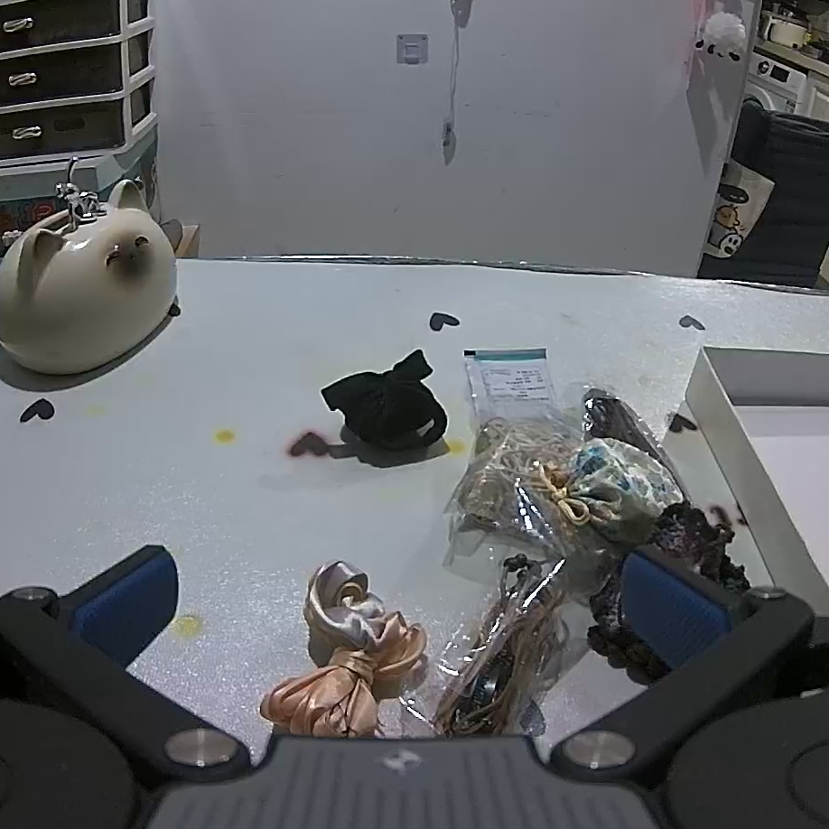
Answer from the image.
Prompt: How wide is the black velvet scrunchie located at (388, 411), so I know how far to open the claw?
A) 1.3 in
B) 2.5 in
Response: B

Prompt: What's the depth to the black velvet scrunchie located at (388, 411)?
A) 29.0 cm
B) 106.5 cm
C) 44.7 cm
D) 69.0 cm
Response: C

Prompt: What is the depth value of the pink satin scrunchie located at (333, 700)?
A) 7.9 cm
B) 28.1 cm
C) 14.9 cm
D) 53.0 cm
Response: B

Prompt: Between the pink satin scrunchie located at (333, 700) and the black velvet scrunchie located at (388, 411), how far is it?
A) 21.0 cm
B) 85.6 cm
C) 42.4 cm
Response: A

